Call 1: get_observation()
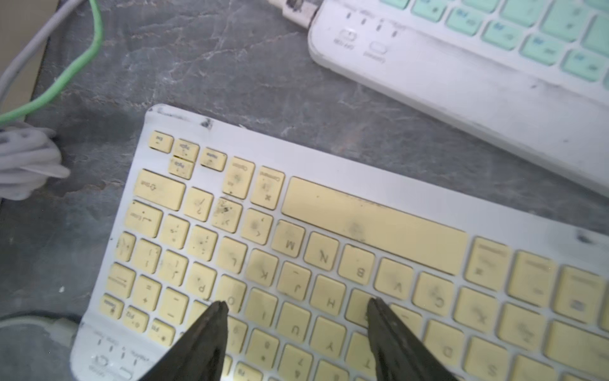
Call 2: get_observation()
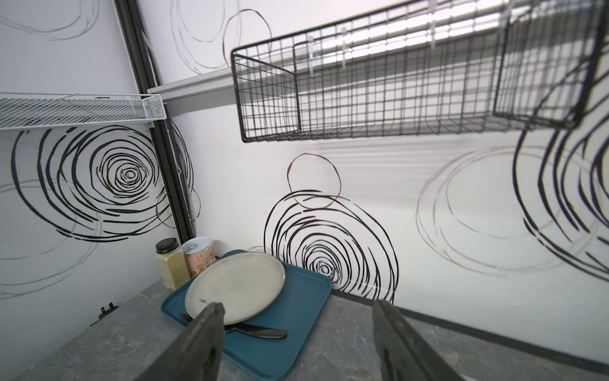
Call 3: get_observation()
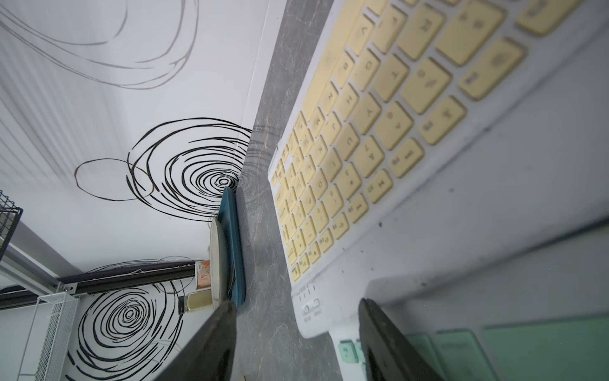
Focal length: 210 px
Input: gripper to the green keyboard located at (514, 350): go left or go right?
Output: right
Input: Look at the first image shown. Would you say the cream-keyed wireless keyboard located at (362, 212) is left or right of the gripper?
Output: right
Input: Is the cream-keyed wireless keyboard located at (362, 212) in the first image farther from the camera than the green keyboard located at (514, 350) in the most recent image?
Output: yes
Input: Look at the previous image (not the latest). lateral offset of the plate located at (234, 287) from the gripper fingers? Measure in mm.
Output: 141 left
